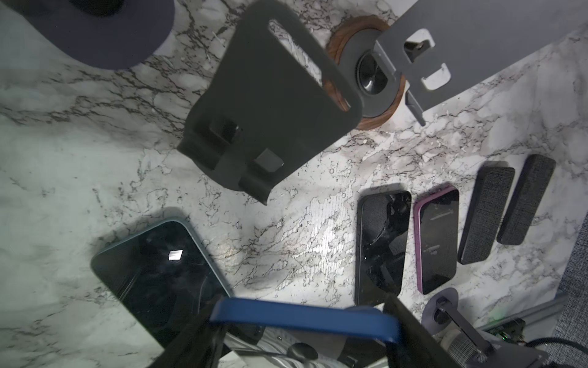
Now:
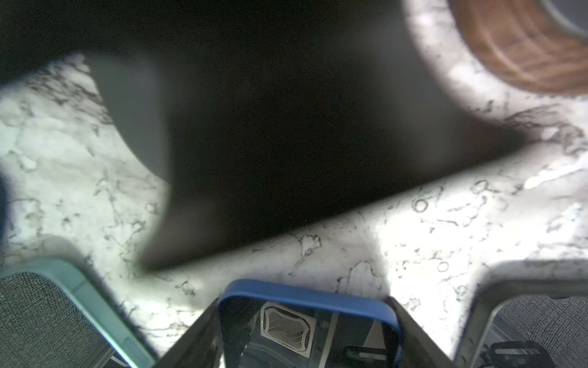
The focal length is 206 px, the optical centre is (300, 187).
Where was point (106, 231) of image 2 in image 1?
[200, 200]
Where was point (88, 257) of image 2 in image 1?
[188, 216]
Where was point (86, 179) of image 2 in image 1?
[194, 175]
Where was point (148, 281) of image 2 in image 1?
[217, 225]
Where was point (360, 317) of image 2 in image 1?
moved
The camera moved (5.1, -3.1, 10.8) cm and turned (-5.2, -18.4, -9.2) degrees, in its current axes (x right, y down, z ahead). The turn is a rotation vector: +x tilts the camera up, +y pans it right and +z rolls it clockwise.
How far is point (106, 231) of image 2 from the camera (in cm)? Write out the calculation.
Match in image 1: (200, 200)
Lens distortion: small
Without the rotation = (200, 200) rotated by (5.2, 18.4, 9.2) degrees = (273, 171)
Disparity in x = 273 - 106 = 167 px
Pixels from centre = 273 - 300 = -27 px
Depth = (focal length * move right - pixels from centre * move ahead) / disparity = (206 * 5.1 - (-27) * 10.8) / 167 = (1050.6 - (-291.6)) / 167 = 1342.2 / 167 = 8.0 cm
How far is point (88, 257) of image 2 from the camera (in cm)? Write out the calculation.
Match in image 1: (188, 216)
Lens distortion: small
Without the rotation = (188, 216) rotated by (5.2, 18.4, 9.2) degrees = (262, 184)
Disparity in x = 262 - 88 = 174 px
Pixels from centre = 262 - 300 = -38 px
Depth = (focal length * move right - pixels from centre * move ahead) / disparity = (206 * 5.1 - (-38) * 10.8) / 174 = (1050.6 - (-410.4)) / 174 = 1461 / 174 = 8.4 cm
